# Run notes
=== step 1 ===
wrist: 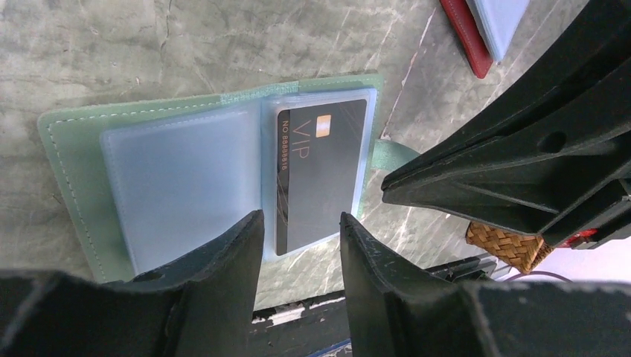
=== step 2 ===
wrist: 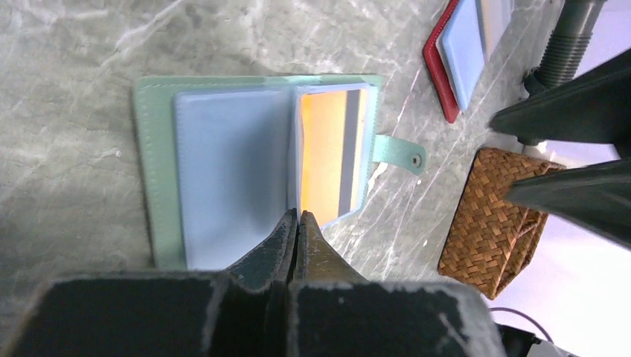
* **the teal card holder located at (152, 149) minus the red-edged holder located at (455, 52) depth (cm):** -13.6
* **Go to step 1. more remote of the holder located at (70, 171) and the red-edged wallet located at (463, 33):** red-edged wallet
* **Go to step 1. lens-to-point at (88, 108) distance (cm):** 10.8
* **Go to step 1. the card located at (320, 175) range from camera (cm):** 17.4
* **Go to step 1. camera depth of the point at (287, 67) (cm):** 15.0
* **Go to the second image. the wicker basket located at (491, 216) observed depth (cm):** 41.0
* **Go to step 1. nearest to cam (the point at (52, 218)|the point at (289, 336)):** point at (52, 218)
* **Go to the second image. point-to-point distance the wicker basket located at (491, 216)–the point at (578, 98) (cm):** 27.0
